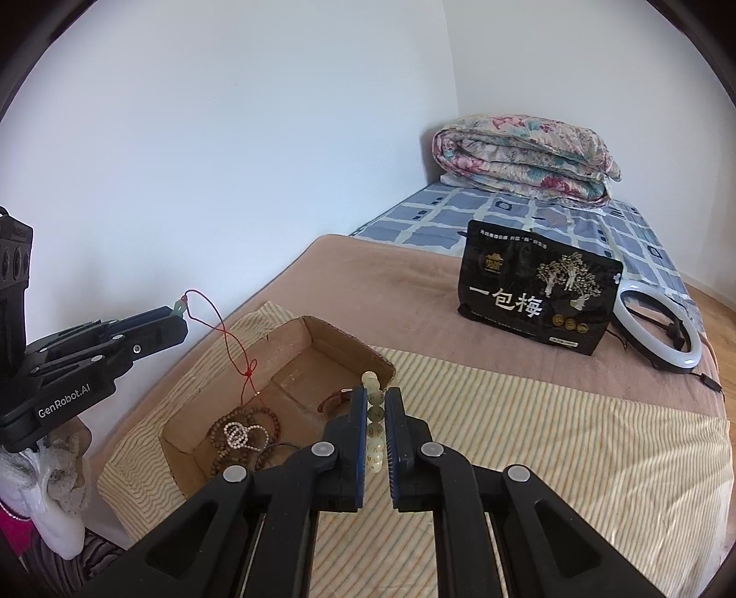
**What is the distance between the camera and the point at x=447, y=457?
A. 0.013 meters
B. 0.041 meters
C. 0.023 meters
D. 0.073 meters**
D. 0.073 meters

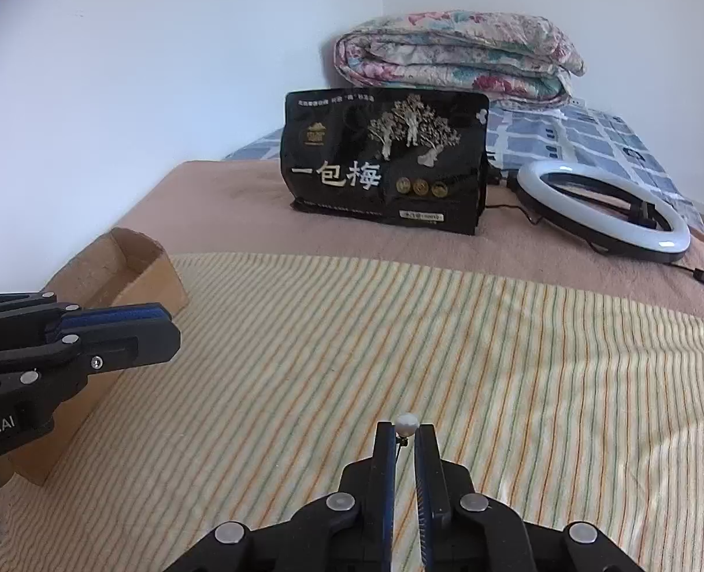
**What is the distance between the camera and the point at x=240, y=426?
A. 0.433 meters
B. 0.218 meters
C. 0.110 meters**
B. 0.218 meters

